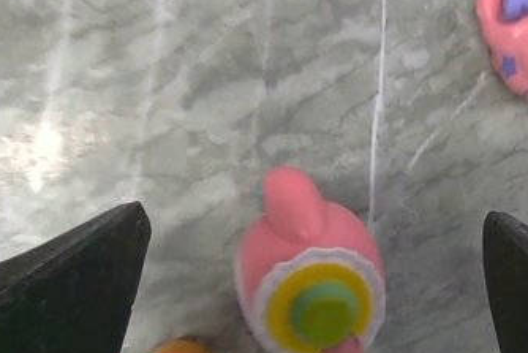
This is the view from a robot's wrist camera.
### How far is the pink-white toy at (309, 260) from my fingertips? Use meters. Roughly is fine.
0.01

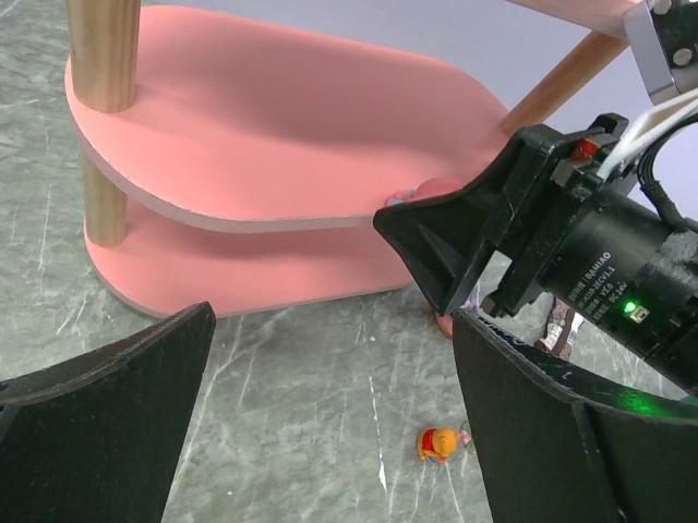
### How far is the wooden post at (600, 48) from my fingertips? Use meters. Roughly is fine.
0.34

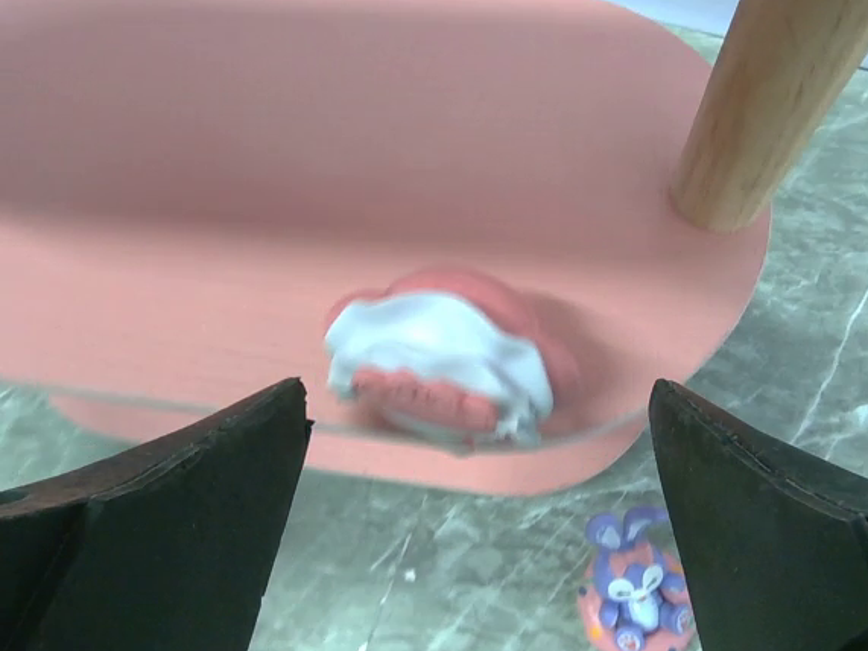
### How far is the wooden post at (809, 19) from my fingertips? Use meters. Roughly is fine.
0.11

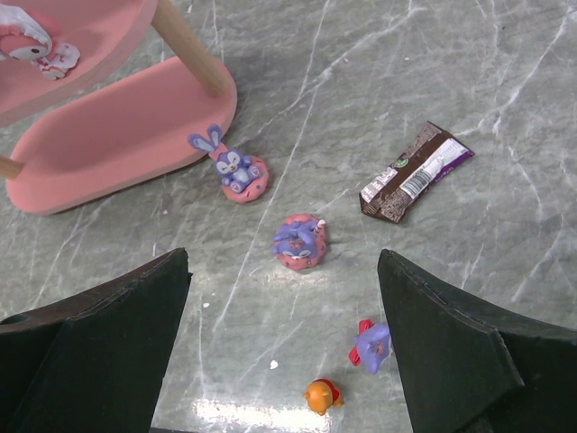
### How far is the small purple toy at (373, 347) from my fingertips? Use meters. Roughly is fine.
0.19

